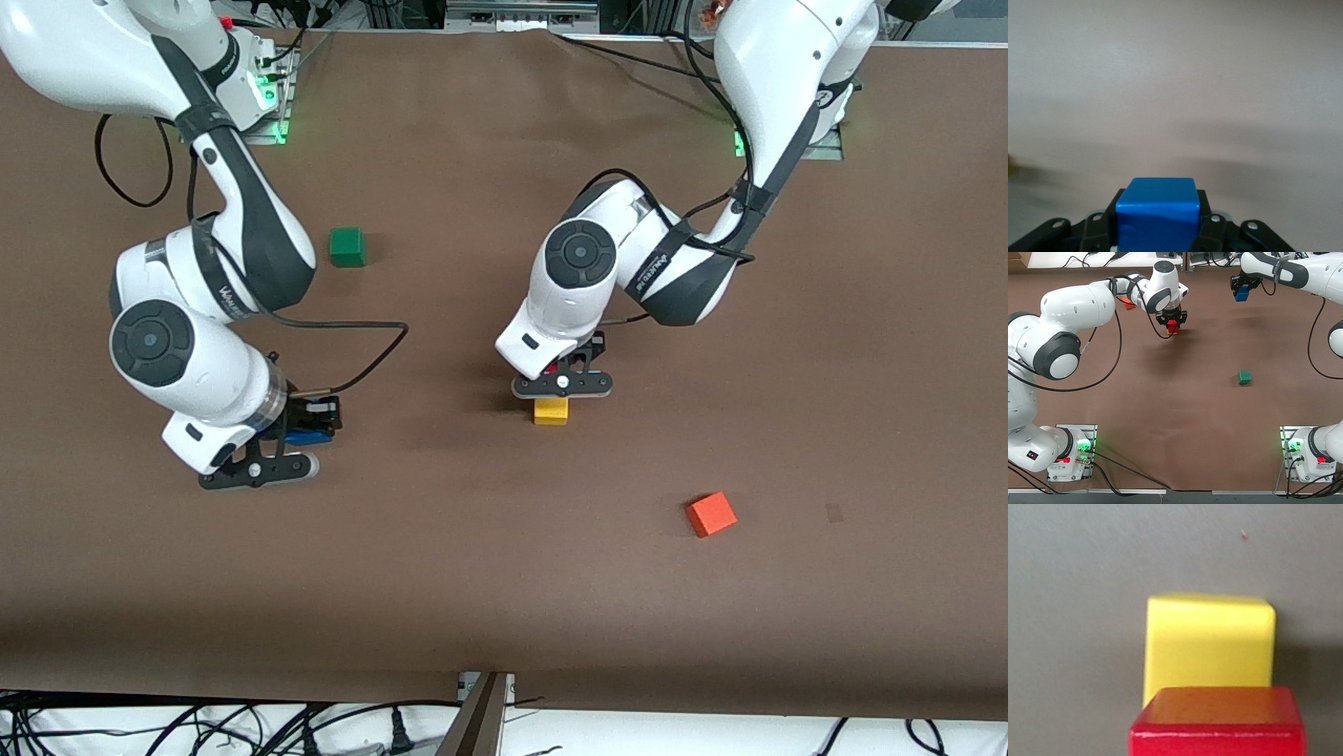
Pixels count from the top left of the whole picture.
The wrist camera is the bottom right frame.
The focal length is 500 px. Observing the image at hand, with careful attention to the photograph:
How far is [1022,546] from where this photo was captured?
0.245 metres

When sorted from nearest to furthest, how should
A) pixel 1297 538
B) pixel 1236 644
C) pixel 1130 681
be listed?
pixel 1236 644
pixel 1297 538
pixel 1130 681

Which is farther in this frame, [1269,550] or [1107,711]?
[1107,711]

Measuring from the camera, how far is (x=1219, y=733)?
13.5cm

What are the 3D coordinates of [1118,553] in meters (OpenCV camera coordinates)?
(-0.026, -0.036, 0.240)

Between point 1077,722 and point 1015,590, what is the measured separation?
7.0 cm

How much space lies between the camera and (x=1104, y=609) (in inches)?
9.66

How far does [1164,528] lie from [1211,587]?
1.38 inches

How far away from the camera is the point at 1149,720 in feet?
0.471

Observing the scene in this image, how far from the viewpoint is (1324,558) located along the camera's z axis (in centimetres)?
22.8

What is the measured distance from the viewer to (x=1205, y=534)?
234 millimetres

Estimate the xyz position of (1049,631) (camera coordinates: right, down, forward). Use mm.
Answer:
(-59, 1, 250)

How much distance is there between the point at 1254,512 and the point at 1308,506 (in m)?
0.026

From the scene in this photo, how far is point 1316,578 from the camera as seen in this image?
23.0 centimetres

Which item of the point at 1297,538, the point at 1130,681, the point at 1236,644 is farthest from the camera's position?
the point at 1130,681

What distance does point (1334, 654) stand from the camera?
235mm

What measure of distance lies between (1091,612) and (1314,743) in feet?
0.418

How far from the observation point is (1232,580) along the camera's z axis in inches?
9.27

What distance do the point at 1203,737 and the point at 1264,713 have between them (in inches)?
0.89

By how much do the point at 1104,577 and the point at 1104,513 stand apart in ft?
0.097

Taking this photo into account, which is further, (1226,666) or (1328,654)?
(1328,654)

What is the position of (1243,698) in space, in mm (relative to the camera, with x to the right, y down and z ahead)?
(23, 23, 166)

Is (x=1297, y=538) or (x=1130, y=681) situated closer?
(x=1297, y=538)
